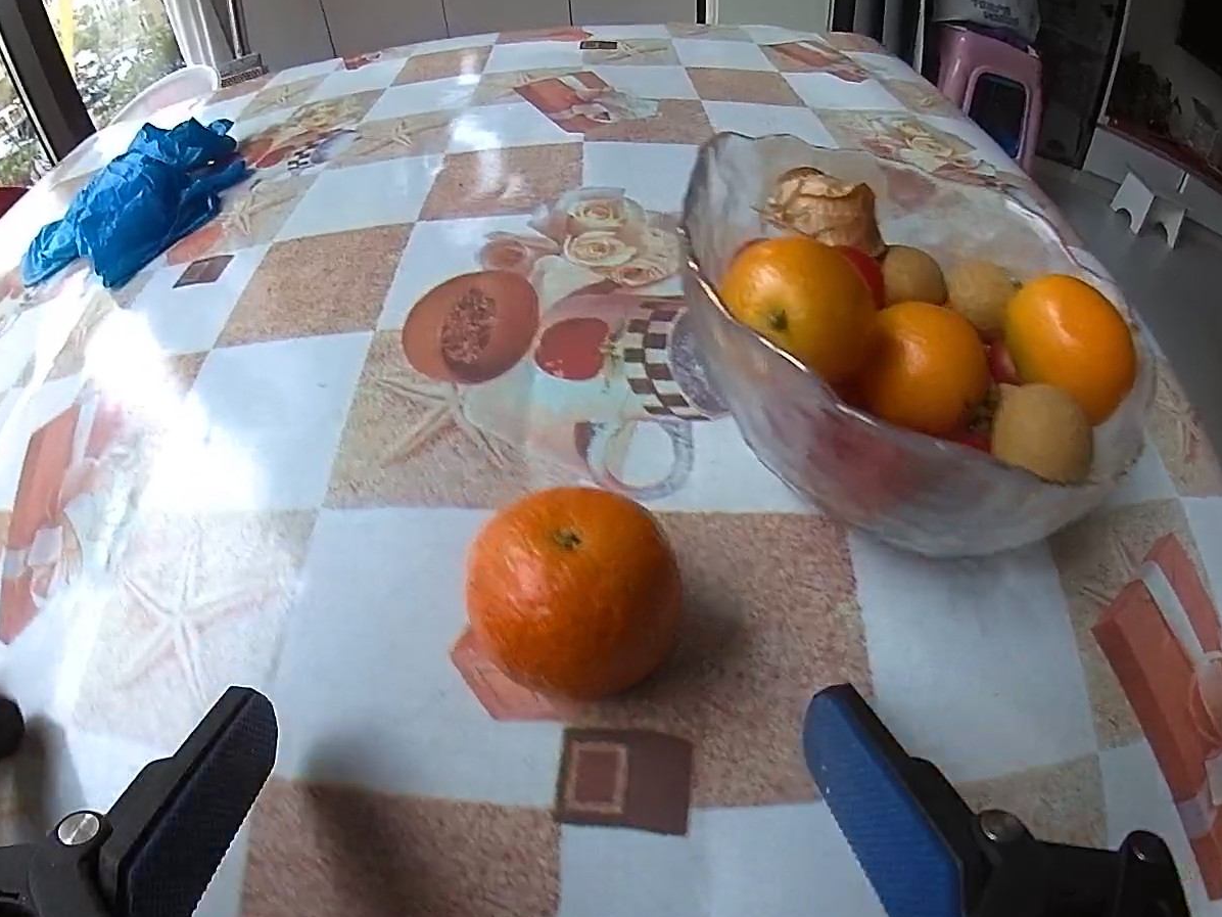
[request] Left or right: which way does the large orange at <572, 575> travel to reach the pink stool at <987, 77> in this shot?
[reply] right
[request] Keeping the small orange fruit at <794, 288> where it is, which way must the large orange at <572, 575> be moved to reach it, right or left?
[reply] right
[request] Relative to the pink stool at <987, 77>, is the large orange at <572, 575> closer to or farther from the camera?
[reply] closer
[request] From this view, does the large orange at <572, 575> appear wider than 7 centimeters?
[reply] no
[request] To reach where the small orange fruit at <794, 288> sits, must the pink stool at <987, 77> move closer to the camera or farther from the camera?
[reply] closer
